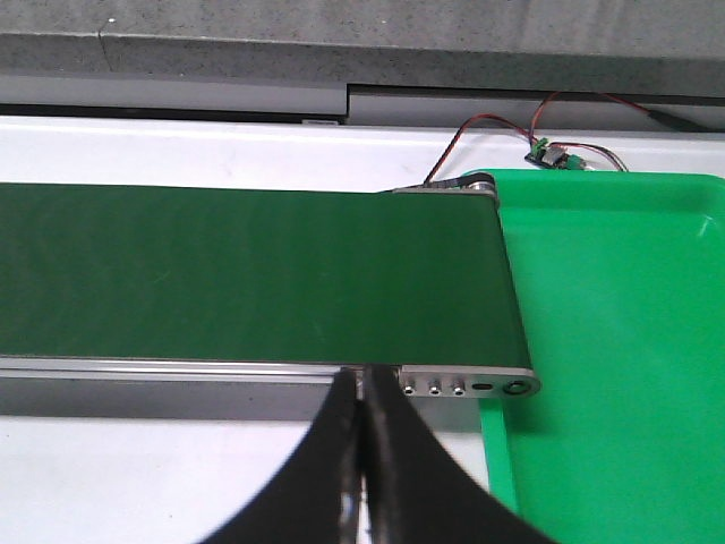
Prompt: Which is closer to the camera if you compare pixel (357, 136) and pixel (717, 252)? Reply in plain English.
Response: It's pixel (717, 252).

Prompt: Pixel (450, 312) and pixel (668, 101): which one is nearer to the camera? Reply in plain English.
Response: pixel (450, 312)

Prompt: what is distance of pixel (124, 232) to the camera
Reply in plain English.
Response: That's 37.8 cm.

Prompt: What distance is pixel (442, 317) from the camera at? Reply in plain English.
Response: Around 33.6 cm.

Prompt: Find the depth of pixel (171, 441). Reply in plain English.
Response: Pixel (171, 441) sits about 35.2 cm away.

